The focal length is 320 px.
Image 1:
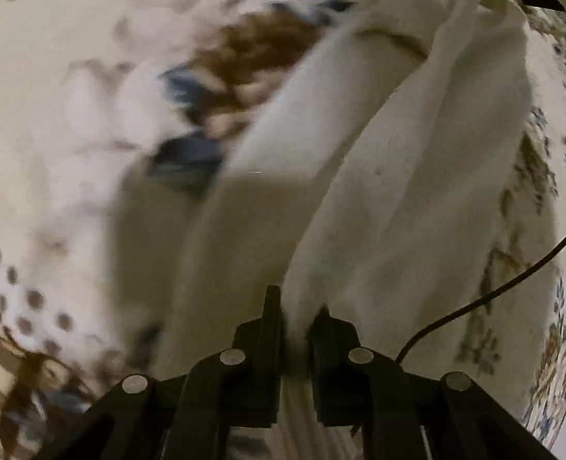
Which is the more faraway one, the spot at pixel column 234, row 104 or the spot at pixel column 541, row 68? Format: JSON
{"value": "spot at pixel column 541, row 68"}
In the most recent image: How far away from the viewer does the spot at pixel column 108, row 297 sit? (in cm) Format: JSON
{"value_cm": 13.4}
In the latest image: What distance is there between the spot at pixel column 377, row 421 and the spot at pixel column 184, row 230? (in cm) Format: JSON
{"value_cm": 12.6}
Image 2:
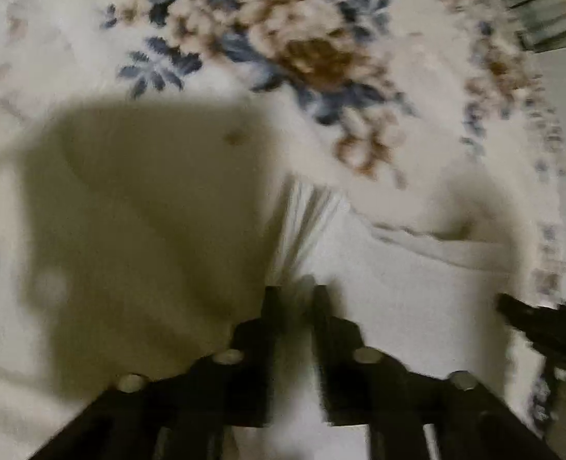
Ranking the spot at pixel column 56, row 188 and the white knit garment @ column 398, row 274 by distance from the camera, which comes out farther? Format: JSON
{"value": "white knit garment @ column 398, row 274"}
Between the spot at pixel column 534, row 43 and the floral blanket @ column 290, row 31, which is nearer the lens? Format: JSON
{"value": "floral blanket @ column 290, row 31"}
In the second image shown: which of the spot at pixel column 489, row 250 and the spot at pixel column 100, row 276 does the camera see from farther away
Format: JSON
{"value": "spot at pixel column 489, row 250"}
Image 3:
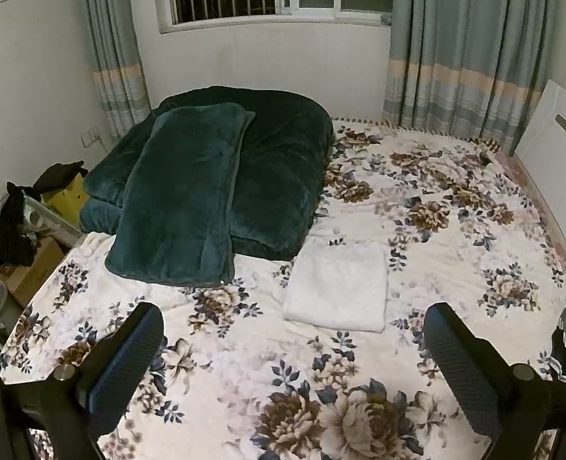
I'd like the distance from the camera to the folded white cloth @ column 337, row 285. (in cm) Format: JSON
{"value_cm": 74.5}
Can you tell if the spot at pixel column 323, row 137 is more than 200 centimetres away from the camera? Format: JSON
{"value": false}
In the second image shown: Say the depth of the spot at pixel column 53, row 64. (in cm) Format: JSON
{"value_cm": 9.4}
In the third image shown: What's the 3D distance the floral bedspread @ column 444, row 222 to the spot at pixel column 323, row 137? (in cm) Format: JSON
{"value_cm": 51.6}
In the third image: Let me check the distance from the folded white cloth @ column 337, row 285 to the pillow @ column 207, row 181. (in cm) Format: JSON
{"value_cm": 46.1}
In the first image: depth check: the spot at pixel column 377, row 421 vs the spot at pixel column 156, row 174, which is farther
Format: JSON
{"value": "spot at pixel column 156, row 174"}
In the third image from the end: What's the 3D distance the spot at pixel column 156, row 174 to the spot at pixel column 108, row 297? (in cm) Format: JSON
{"value_cm": 6.5}
